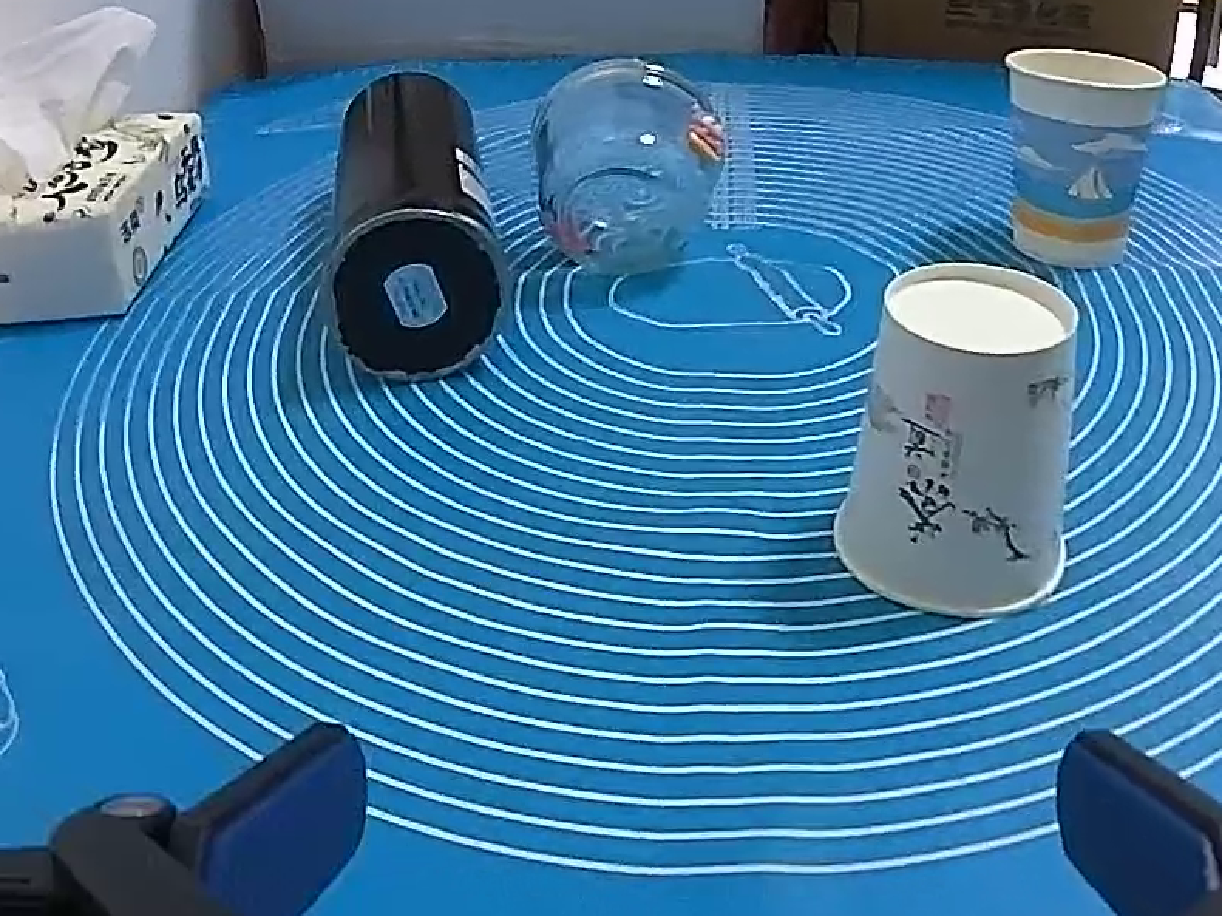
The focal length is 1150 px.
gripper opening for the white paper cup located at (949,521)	5.5 cm.
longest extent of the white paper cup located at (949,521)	9.5 cm.
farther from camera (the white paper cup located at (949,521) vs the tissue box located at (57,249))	The tissue box.
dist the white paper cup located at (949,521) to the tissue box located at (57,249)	38.5 cm.
